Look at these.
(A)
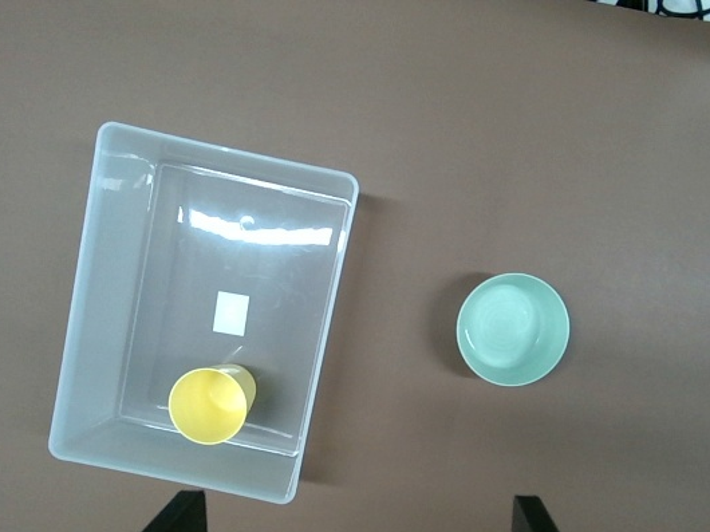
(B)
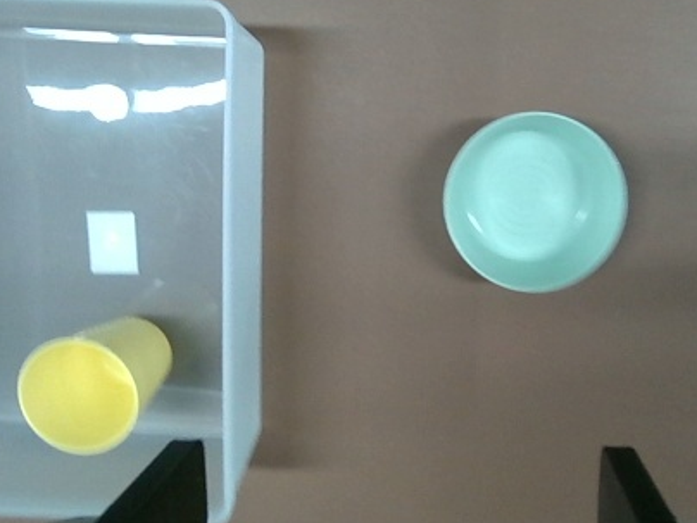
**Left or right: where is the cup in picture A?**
Left

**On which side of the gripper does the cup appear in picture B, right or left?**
Left

